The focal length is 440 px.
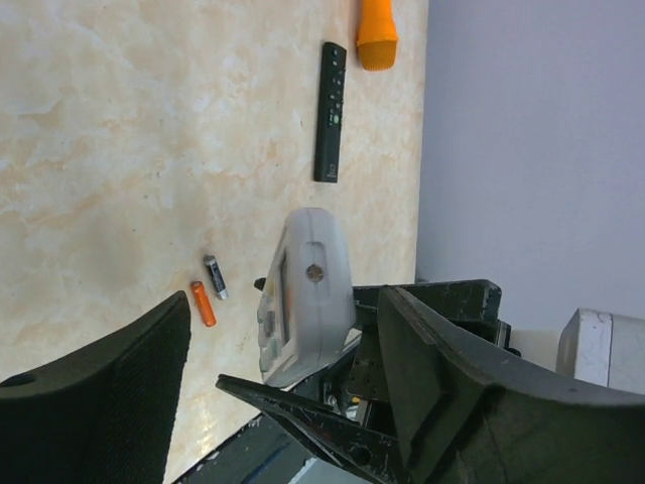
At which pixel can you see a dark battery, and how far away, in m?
(215,276), 0.371 m

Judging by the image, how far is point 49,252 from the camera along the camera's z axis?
0.832 feet

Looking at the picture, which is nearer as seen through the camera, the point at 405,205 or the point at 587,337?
the point at 587,337

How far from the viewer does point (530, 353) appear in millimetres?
198

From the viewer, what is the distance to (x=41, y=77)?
9.31 inches

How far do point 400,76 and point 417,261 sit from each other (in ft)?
1.225

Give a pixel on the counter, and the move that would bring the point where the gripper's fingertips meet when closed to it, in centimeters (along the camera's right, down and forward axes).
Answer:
(57, 151), offset (-14.9, -7.4, 10.1)

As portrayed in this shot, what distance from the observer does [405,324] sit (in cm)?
11.5

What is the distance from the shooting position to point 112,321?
11.68 inches

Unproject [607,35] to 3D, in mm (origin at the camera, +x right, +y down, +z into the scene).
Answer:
(413, -301, 661)

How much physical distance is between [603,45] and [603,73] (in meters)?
0.038

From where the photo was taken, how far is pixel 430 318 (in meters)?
0.116

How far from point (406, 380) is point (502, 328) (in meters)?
0.128

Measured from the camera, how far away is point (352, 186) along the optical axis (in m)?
0.579

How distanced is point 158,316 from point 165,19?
0.897ft

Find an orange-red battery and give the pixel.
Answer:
[203, 304]

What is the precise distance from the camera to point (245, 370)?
43.5cm

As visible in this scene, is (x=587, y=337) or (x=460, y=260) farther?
(x=460, y=260)

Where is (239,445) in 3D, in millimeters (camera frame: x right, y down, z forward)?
(-85, 207, 438)

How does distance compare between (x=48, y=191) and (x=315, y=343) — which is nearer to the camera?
(x=315, y=343)
